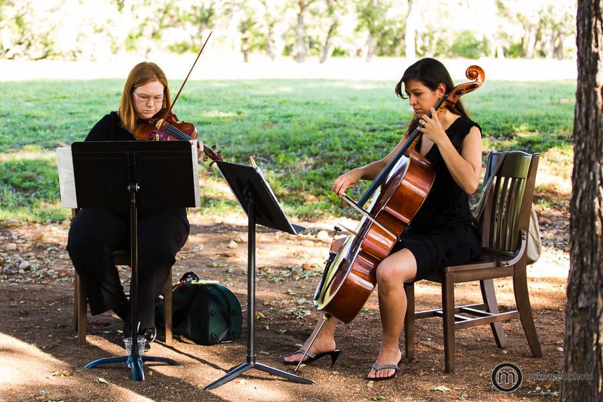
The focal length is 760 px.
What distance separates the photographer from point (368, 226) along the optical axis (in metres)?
3.60

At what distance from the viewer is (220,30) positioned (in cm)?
3031

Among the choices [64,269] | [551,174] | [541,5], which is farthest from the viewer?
[541,5]

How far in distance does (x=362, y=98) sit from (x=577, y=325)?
12417 millimetres

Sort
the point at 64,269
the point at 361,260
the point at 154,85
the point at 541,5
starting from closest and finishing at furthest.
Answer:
1. the point at 361,260
2. the point at 154,85
3. the point at 64,269
4. the point at 541,5

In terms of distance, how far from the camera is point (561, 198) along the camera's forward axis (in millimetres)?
8281

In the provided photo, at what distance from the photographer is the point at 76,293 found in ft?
14.3

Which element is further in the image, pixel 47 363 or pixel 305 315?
pixel 305 315

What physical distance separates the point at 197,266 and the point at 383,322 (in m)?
2.75

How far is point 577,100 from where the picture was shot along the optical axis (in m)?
2.55

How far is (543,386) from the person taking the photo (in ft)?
11.4

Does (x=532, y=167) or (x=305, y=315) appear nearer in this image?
(x=532, y=167)

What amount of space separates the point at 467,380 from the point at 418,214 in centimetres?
87

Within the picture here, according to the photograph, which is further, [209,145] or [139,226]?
[209,145]

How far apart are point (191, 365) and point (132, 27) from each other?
24.6m

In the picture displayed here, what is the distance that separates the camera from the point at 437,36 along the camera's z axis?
41875mm

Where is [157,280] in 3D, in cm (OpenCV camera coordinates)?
(-77, 42, 405)

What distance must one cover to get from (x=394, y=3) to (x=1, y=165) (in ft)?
93.7

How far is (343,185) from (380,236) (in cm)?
42

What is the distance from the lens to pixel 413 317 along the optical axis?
3918mm

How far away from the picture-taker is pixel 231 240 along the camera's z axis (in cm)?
707

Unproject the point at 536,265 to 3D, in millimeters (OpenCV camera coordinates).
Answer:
(1921, 529, 6199)

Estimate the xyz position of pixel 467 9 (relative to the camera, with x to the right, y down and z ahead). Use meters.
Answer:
(7.46, -8.57, 33.97)
